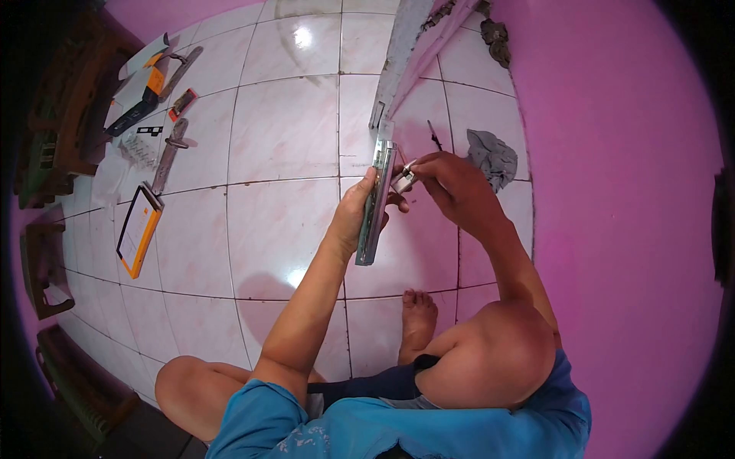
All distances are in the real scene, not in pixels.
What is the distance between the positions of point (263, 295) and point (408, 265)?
1.250ft

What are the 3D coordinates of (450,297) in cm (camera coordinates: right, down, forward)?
(20.9, 18.5, 59.4)

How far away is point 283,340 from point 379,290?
12.33 inches

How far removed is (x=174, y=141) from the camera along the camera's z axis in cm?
46.3

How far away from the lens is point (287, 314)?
31.9cm

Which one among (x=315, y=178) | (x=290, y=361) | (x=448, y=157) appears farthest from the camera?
(x=315, y=178)

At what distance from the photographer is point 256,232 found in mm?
533

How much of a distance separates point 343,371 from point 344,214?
19.54 inches

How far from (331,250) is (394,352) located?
1.306 ft

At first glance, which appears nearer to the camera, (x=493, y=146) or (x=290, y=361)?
(x=290, y=361)

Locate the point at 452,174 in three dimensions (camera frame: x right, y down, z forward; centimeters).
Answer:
(9.1, -6.2, 25.5)

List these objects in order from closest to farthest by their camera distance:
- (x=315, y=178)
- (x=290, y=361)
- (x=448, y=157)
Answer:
(x=448, y=157)
(x=290, y=361)
(x=315, y=178)

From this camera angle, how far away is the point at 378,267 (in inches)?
22.79

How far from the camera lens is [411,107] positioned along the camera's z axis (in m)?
0.573

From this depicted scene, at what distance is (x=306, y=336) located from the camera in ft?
1.048

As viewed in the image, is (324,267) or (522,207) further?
(522,207)

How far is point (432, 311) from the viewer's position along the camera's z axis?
1.852 ft

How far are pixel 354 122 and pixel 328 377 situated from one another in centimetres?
71.7

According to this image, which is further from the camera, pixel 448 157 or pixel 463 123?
pixel 463 123

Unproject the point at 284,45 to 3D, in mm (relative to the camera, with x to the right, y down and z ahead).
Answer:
(-275, -568, 527)

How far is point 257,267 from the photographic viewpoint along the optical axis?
0.536 meters

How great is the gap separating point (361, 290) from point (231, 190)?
42.4 cm

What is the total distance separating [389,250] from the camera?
22.90 inches
